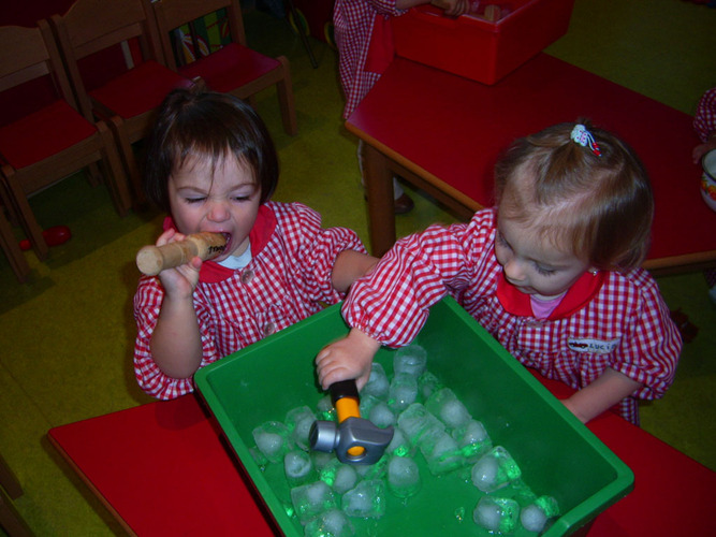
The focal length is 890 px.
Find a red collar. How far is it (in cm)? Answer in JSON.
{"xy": [254, 238], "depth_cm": 117.8}
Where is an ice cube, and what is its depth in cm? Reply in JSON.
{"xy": [495, 469], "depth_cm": 103.2}
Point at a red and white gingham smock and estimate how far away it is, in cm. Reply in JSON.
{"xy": [507, 316], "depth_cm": 115.3}
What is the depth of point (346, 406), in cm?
97.7
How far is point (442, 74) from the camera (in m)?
1.50
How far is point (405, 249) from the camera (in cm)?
111.5
